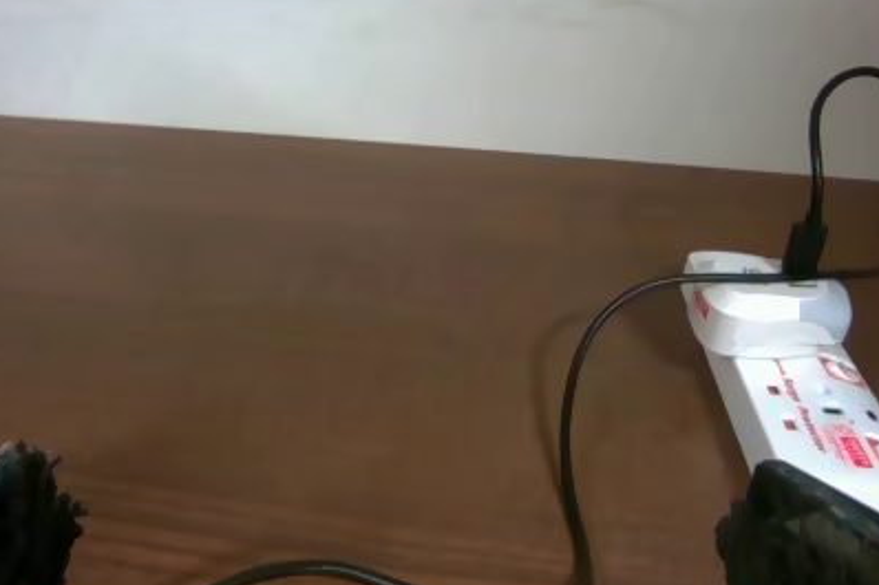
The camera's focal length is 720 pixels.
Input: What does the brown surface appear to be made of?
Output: It appears to be made of wood or a wood-look material.
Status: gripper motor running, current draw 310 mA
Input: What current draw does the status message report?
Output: The reported current draw is 310 mA.
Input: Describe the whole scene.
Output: A brown, wood-look surface fills most of the view, with a pale area behind it. On the right is a white power strip with red print and a white plug, and black cables run around it. Dark gripper tips show at the lower left and lower right corners.
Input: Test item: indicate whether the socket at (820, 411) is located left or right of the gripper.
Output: right
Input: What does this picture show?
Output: It shows a white power strip with red markings and a plug on it, on a brown surface with black cables nearby.
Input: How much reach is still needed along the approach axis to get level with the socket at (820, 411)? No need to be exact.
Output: 18 centimeters
